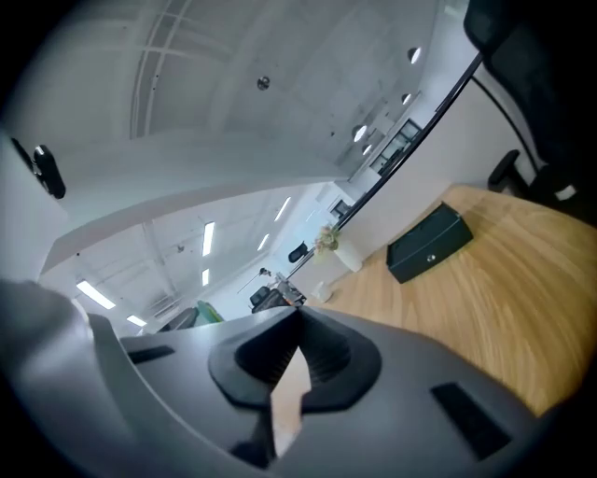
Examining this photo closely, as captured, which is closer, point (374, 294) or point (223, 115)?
point (374, 294)

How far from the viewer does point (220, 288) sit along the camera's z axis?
4570mm

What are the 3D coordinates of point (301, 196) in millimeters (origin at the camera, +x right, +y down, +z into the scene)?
(131, -1624, 5503)

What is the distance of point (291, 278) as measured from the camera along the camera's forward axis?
3.805 ft

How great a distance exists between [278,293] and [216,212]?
2495 mm

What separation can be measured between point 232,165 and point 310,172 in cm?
195.0

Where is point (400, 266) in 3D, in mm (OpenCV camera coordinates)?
(290, 84, 345)

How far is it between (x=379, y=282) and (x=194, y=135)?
273.5cm

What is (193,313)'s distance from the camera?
20.5cm

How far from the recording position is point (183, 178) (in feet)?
3.60

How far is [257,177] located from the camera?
1.81 meters

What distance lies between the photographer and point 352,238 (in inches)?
30.43

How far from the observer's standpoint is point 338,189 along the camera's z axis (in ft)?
15.62

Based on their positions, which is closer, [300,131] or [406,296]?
[406,296]

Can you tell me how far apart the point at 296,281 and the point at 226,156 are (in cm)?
189.9

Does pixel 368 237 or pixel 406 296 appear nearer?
pixel 406 296

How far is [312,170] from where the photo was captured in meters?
3.27

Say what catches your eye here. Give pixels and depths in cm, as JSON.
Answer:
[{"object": "black box", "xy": [429, 246], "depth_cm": 28.0}]
